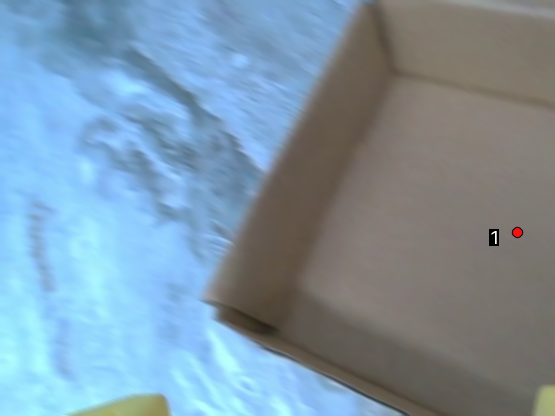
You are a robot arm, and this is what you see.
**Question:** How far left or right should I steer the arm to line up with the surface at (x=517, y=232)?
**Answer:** 3.1 inches right

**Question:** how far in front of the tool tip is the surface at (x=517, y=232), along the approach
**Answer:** 5.7 inches

